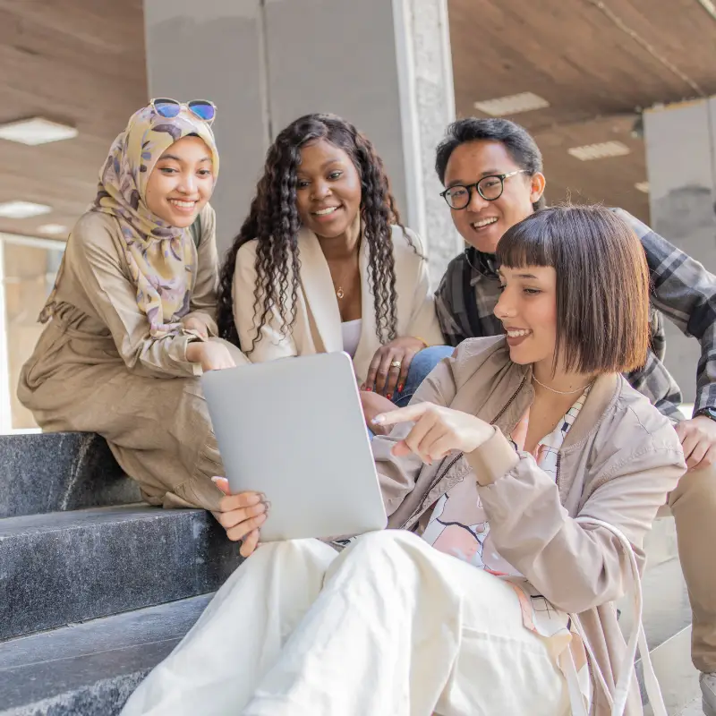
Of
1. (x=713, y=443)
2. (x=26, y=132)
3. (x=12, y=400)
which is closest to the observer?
(x=713, y=443)

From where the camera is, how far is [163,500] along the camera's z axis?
2410mm

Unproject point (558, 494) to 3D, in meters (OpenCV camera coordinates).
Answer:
(0.30, 0.20, 1.32)

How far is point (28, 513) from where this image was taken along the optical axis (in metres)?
2.35

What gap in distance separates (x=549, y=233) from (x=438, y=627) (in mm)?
707

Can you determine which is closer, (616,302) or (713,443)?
(616,302)

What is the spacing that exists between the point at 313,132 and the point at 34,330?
9.76 meters

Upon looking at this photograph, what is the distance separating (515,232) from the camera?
159 cm

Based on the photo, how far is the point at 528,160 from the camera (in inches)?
97.6

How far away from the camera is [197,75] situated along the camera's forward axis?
413 centimetres

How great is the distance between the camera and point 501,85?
7.83 meters

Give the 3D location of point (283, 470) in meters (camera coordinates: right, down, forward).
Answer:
(-0.11, 0.17, 1.36)

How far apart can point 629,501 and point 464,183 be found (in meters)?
1.27

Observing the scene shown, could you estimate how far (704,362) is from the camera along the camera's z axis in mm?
2057

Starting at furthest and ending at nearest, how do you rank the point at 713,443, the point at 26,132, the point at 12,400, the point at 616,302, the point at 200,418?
the point at 12,400 > the point at 26,132 > the point at 200,418 > the point at 713,443 > the point at 616,302

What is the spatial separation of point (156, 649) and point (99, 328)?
118 centimetres

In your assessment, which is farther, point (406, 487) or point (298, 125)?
point (298, 125)

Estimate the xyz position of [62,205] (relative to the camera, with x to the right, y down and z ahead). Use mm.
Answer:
(-3335, -1721, 10039)

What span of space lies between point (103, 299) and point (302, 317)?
0.55 metres

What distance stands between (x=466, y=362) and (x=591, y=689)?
24.7 inches

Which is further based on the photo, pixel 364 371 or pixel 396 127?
pixel 396 127

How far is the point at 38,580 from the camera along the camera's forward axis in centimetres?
184

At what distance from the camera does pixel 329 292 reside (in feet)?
8.61
